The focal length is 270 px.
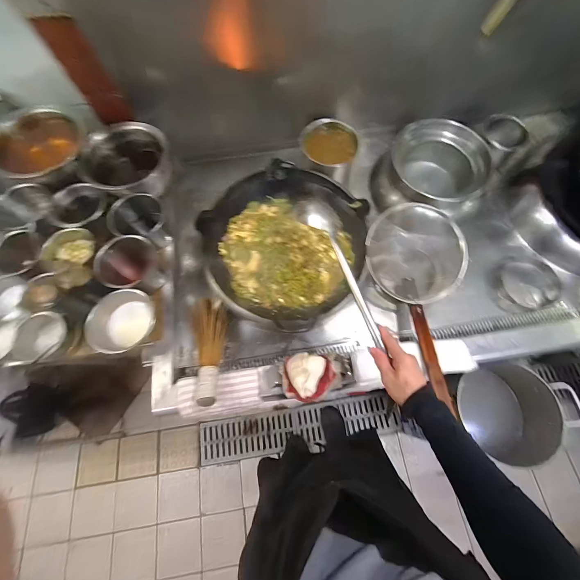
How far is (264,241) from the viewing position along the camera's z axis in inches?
29.43

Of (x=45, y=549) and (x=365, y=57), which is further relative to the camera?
(x=45, y=549)

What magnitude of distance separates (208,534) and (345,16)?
223.5cm

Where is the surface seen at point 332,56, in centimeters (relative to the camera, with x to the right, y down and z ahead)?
(17.5, -95.1, 112.6)

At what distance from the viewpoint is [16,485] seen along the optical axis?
1.301m

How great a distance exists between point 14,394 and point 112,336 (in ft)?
1.647

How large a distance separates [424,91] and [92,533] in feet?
8.048

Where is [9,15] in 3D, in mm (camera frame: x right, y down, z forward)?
(-756, -738, 768)

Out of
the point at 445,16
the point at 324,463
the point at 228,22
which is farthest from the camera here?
the point at 228,22

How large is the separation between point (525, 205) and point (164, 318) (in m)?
1.226

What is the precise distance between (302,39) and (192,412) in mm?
1409

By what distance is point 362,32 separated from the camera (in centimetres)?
104.8

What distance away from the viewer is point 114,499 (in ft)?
4.264

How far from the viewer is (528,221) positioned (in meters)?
0.901

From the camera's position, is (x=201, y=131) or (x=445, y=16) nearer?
(x=445, y=16)

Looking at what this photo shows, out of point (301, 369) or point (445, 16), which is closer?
point (301, 369)

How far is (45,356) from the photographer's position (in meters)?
0.694

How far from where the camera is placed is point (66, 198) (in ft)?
2.670

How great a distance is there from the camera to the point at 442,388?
2.134 feet

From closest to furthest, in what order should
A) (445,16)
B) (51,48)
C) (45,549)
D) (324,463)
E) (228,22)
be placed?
(324,463) < (51,48) < (445,16) < (228,22) < (45,549)

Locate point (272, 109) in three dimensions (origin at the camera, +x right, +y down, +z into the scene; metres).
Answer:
(-0.079, -0.816, 1.251)

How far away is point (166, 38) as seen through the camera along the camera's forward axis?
1014 millimetres

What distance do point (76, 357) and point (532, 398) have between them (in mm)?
1398
